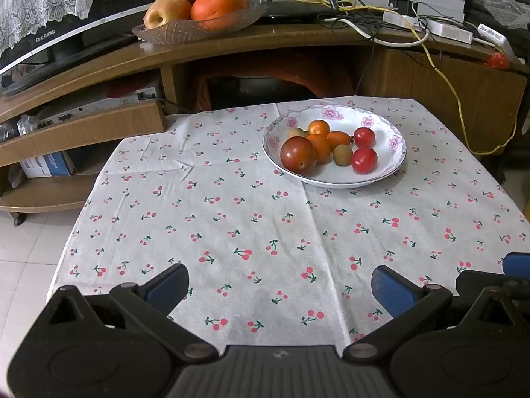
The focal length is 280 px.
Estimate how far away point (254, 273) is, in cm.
24.9
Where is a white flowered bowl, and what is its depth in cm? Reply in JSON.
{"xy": [391, 148], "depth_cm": 34.1}
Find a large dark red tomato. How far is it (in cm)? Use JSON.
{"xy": [297, 153], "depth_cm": 30.2}
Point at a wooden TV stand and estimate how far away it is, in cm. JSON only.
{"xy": [50, 192], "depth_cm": 56.0}
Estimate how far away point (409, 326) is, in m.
0.07
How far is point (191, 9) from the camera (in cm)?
35.8
